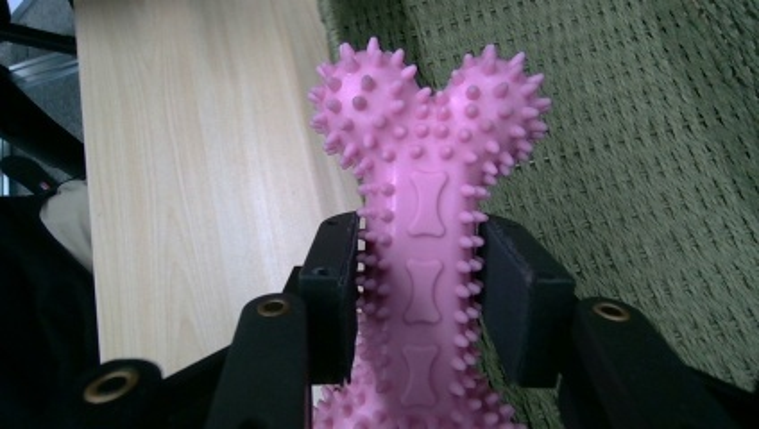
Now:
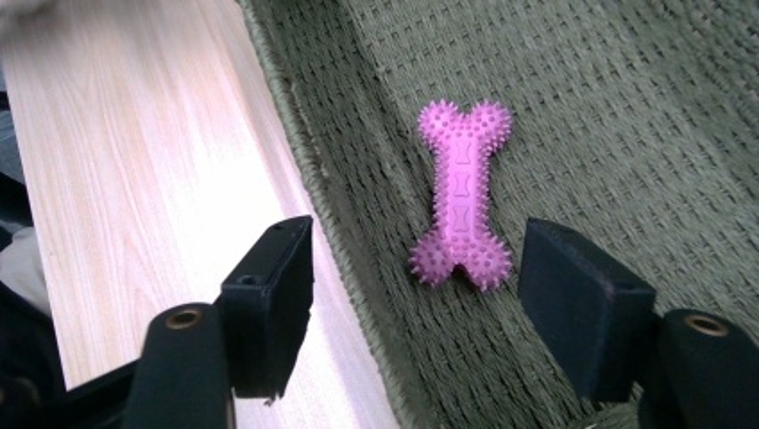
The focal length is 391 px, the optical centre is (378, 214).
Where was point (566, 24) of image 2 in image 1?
[631, 72]
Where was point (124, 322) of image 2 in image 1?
[159, 292]
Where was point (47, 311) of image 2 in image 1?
[87, 265]
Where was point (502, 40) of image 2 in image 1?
[563, 78]
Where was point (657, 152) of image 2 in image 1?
[702, 218]
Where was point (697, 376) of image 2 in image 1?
on the gripper
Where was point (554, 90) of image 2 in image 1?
[607, 137]
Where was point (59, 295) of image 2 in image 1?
[103, 255]
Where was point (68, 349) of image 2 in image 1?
[105, 307]
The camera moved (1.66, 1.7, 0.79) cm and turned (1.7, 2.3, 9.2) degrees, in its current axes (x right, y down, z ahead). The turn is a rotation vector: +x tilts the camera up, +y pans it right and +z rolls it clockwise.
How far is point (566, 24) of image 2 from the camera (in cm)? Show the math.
Same point in image 1: (631, 72)
Lens distortion: small
Without the rotation = (631, 72) rotated by (-1.7, -2.3, -9.2) degrees = (583, 52)
Parallax in y = 52 − 24 = 28 px
Pixels from centre = 52 − 214 = -162 px
Depth = (focal length × move down − pixels from centre × move ahead) ÷ parallax = (391 × 1.7 − (-162) × 0.79) ÷ 28 = (664.7 − (-127.98)) ÷ 28 = 792.68 ÷ 28 = 28.3 cm
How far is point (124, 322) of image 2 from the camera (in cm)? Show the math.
Same point in image 1: (159, 292)
Lens distortion: small
Without the rotation = (159, 292) rotated by (-1.7, -2.3, -9.2) degrees = (153, 343)
Parallax in x = 153 − 124 = 29 px
Pixels from centre = 153 − 378 = -225 px
Depth = (focal length × move right − pixels from centre × move ahead) ÷ parallax = (391 × 1.66 − (-225) × 0.79) ÷ 29 = (649.06 − (-177.75)) ÷ 29 = 826.81 ÷ 29 = 28.5 cm
